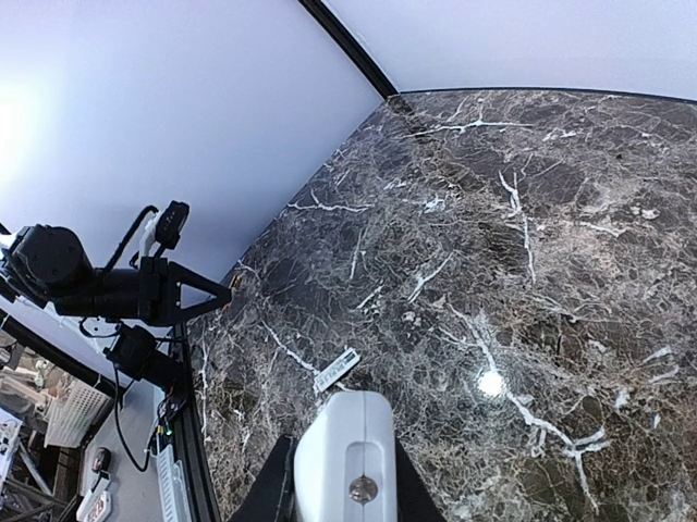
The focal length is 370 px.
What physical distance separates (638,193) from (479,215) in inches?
6.93

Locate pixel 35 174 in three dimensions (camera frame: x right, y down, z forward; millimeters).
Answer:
(-627, -181, 583)

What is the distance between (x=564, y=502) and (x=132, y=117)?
855 mm

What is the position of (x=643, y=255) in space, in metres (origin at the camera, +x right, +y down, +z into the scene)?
(0.247, -0.006, 0.233)

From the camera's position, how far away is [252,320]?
59.1cm

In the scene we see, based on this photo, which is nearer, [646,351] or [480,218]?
[646,351]

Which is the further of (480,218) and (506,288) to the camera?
(480,218)

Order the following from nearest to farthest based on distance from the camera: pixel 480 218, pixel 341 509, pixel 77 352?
1. pixel 341 509
2. pixel 480 218
3. pixel 77 352

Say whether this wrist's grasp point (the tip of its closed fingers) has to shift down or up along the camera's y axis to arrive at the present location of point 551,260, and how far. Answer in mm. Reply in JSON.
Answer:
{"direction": "up", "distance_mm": 53}

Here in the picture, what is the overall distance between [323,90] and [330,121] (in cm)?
7.3

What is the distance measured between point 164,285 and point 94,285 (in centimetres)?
7.9

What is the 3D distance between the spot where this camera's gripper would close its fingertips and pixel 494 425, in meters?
0.206

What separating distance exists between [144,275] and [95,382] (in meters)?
0.661

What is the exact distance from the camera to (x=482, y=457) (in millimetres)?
237

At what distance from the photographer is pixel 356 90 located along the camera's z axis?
81.9 centimetres

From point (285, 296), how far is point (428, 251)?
0.806ft

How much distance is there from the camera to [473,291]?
33.9cm

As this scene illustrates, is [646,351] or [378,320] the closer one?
[646,351]

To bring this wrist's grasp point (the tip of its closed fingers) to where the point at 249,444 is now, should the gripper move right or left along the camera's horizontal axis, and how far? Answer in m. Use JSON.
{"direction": "left", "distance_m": 0.108}

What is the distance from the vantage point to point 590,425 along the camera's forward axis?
0.196 meters

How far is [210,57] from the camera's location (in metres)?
0.665

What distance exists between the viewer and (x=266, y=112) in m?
0.752

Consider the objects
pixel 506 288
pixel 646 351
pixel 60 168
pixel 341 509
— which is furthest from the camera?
pixel 60 168

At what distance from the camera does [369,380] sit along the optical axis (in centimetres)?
35.8

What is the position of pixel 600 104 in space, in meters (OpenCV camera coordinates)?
(0.319, -0.191, 0.349)

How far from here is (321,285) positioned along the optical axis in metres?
0.518

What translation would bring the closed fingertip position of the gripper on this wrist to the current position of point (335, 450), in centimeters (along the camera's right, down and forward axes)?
(-0.1, -1.6, -2.9)
